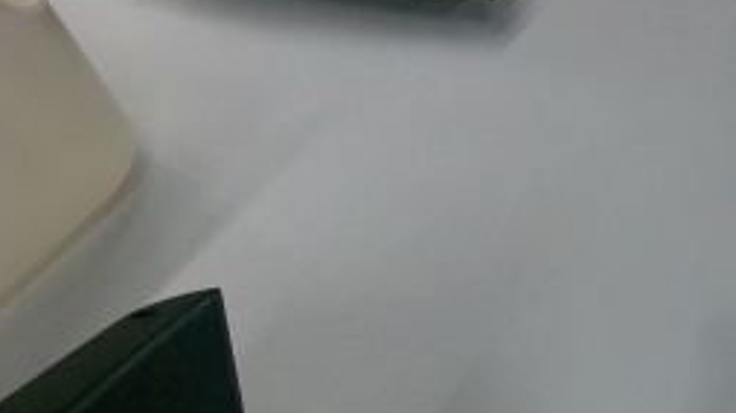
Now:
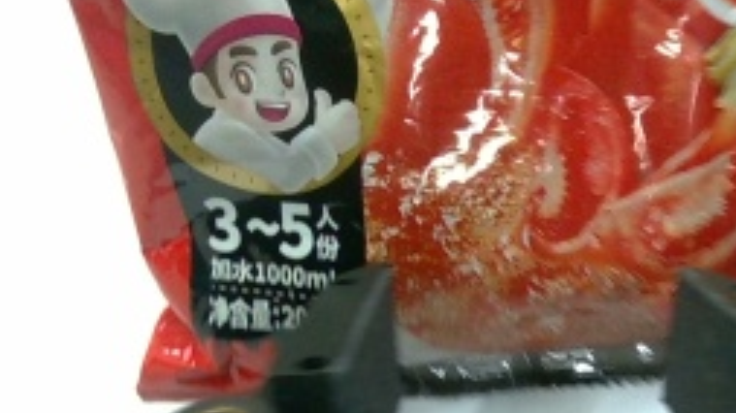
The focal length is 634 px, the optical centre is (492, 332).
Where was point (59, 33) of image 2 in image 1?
out of view
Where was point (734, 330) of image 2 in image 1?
on the gripper
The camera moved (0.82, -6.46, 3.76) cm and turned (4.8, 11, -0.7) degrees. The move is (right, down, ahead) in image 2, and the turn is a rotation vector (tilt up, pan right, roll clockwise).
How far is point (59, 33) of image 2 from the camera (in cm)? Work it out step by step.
Match in image 1: out of view, so can't triangulate
Depth ≈ 22.8 cm
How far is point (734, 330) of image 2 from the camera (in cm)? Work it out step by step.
Match in image 1: it moves with the camera, so can't triangulate
Depth ≈ 8.8 cm
